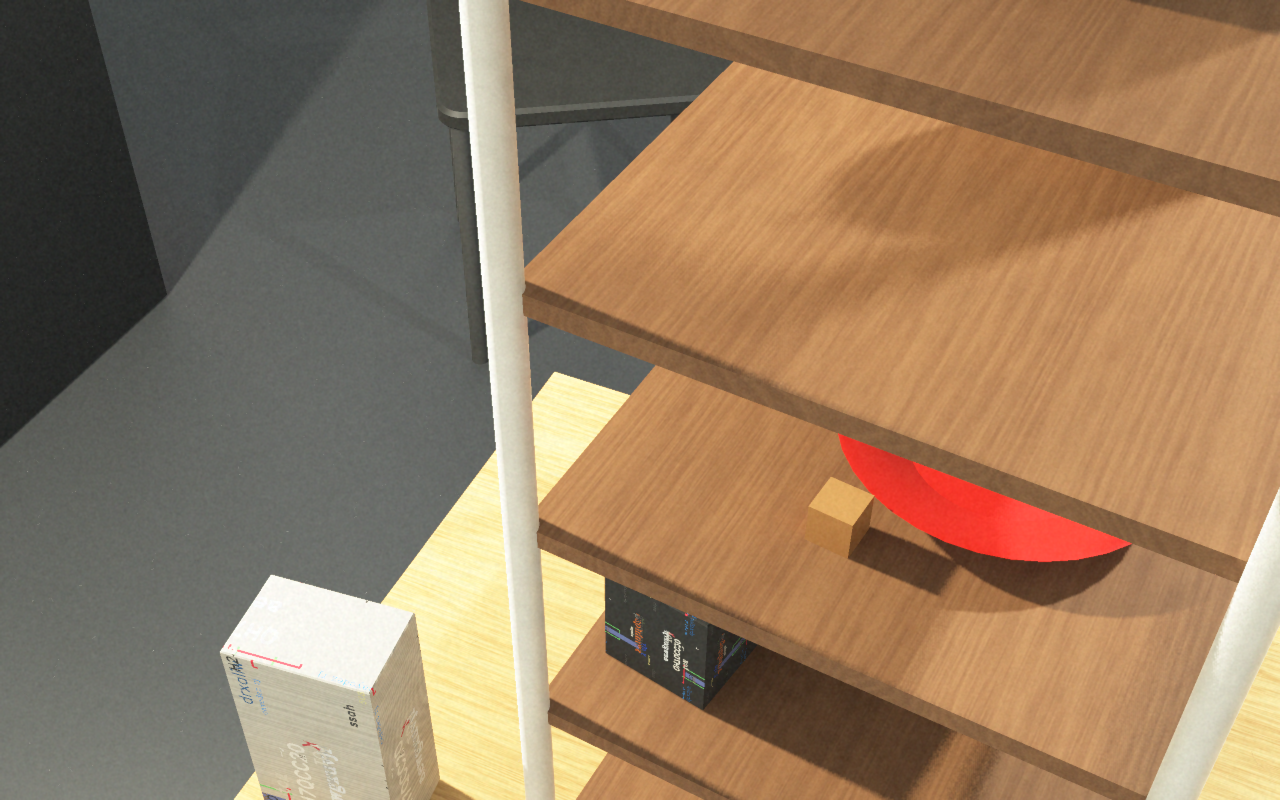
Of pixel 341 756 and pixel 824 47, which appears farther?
pixel 341 756

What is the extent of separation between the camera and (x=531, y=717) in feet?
2.67

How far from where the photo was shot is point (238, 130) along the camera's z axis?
9.339 feet

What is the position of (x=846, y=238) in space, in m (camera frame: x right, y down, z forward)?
(0.090, -0.070, 0.648)

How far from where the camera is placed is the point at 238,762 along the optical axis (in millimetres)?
1813

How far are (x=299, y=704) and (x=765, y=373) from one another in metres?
0.40

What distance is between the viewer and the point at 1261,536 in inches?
19.63

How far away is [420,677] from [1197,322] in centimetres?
49.4

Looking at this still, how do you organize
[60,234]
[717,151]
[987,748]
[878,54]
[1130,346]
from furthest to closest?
[60,234] > [987,748] > [717,151] > [1130,346] > [878,54]

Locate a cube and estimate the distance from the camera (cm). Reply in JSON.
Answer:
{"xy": [839, 517], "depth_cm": 69.4}

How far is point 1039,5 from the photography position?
0.50 metres

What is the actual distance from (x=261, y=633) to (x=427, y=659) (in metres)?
0.21

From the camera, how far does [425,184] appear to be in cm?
271.8

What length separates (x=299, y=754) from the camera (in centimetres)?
87.9

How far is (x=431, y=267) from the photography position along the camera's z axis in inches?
99.87

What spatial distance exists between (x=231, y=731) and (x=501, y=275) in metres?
1.40

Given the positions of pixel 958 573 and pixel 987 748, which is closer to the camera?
pixel 958 573

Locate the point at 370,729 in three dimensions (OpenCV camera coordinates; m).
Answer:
(-0.151, 0.185, 0.834)
